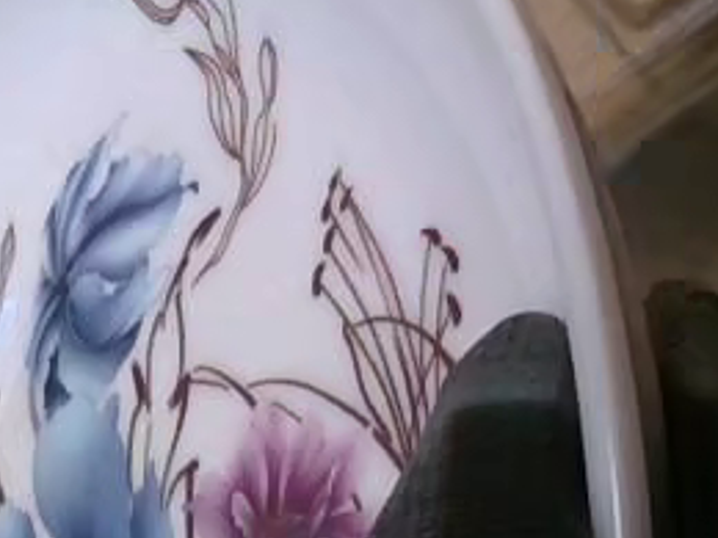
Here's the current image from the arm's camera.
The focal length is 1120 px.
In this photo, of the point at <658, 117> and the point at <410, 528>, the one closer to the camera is the point at <410, 528>.
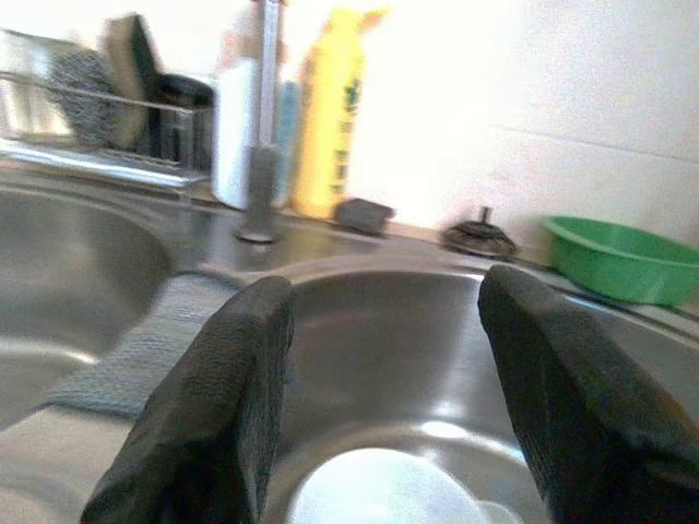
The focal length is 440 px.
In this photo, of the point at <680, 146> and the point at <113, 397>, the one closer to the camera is the point at <113, 397>.
